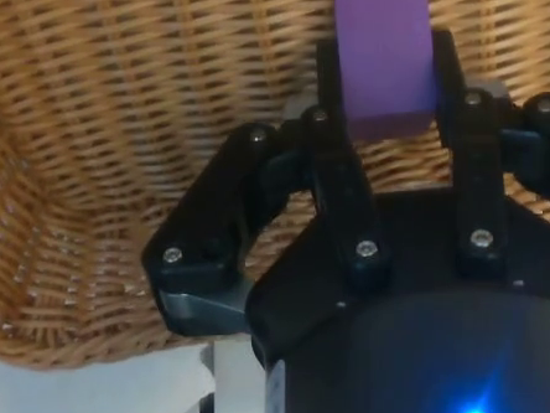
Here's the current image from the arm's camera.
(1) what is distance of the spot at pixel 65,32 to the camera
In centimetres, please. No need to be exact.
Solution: 25
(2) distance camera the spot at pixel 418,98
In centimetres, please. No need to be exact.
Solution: 20
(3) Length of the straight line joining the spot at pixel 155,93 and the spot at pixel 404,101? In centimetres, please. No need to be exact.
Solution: 10
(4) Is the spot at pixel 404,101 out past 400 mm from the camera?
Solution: No.
